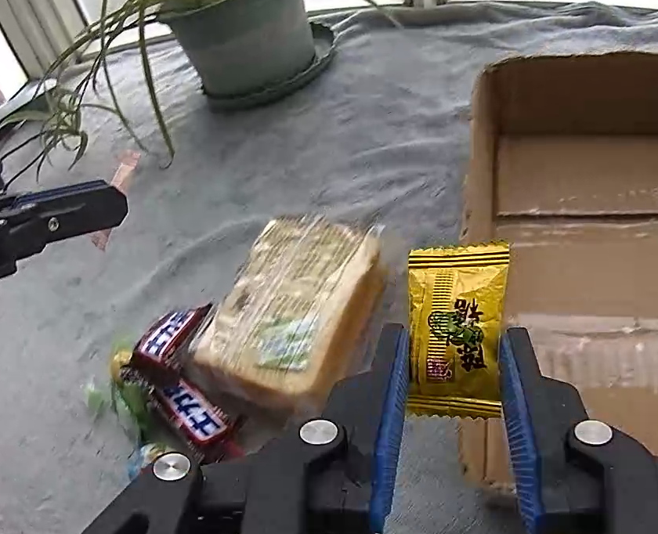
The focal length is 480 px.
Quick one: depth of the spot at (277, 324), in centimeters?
Around 24.5 cm.
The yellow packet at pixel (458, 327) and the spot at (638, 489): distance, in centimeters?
Around 6.5 cm.
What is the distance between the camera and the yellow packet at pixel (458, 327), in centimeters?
Around 11.7 cm.
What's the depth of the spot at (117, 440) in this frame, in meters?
Around 0.277 m.
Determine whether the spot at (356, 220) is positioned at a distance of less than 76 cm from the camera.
Yes.
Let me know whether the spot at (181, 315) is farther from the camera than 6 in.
Yes.
